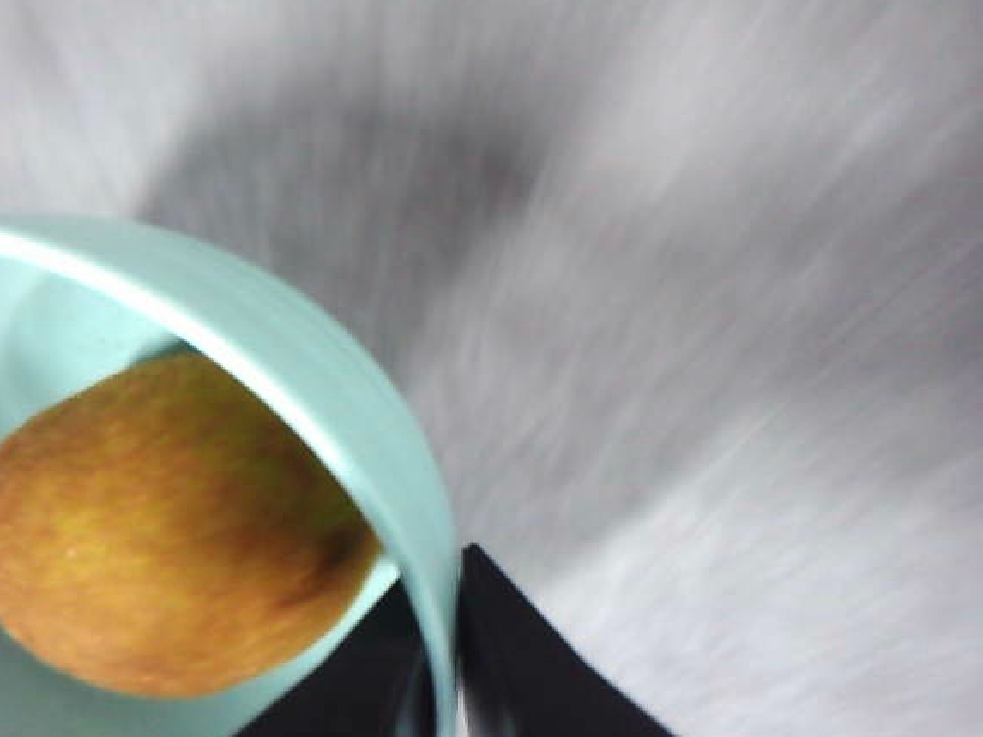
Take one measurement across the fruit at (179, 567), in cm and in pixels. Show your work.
True size ≈ 5.2 cm
Opposite edges: (48, 410), (265, 669)
Apparent size = √((265 − 48)² + (669 − 410)²) = 338 px
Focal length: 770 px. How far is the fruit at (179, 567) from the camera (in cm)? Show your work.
Depth = focal length × true size / apparent size = 770 × 5.2 / 338 = 11.8 cm
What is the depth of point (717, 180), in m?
0.133
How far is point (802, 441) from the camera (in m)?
0.147
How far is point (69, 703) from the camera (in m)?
0.149
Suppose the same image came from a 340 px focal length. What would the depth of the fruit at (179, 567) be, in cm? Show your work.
Depth = focal length × true size / apparent size = 340 × 5.2 / 338 = 5.2 cm
